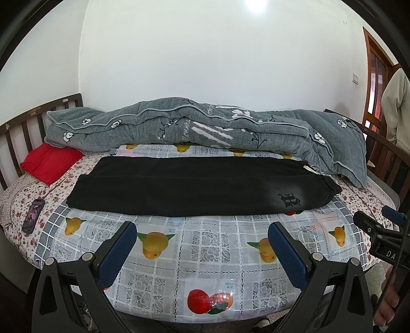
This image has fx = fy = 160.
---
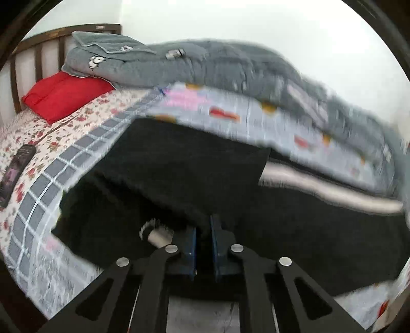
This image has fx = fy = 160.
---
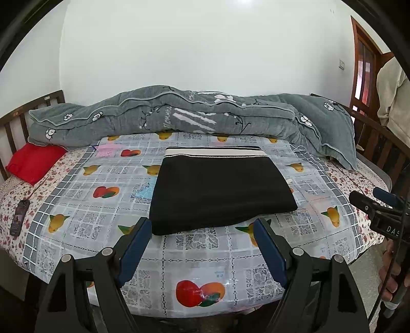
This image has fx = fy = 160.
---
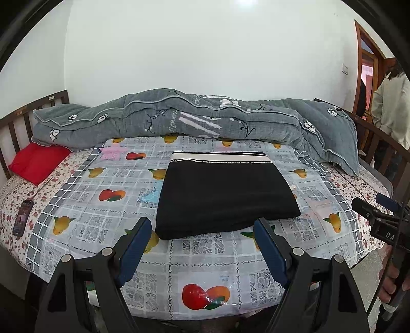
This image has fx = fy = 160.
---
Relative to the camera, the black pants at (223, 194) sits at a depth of 358mm.
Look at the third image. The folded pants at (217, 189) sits 350mm from the camera.
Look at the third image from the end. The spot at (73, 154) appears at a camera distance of 188mm.
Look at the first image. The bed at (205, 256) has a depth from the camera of 285mm.
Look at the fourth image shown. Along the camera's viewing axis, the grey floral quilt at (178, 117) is 612mm out.
